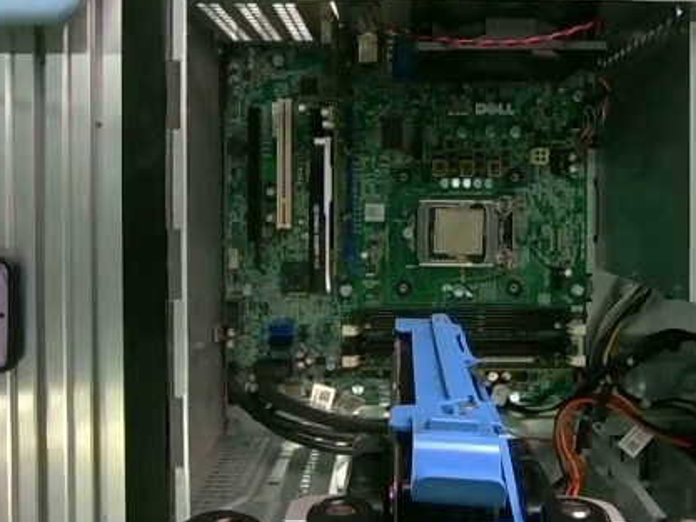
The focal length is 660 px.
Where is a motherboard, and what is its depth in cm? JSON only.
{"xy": [393, 190], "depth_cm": 44.4}
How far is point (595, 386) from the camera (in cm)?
43.2
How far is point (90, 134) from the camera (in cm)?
45.8
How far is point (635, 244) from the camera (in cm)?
38.2
